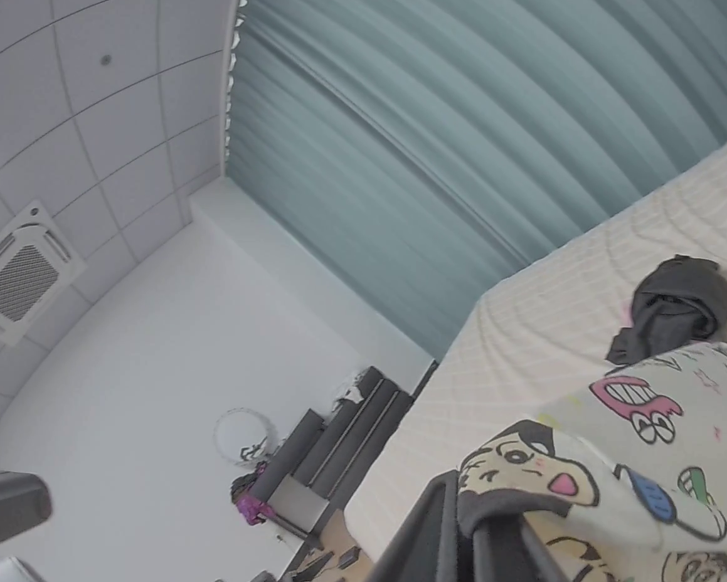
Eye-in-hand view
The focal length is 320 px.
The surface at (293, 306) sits 10.2 ft from the camera.
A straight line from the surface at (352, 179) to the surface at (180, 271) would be 6.9 ft long.
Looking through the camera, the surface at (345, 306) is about 10.2 ft away.
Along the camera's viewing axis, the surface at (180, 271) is 10.5 ft out.
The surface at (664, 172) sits 3.1 ft from the camera.
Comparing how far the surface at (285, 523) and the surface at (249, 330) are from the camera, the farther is the surface at (249, 330).
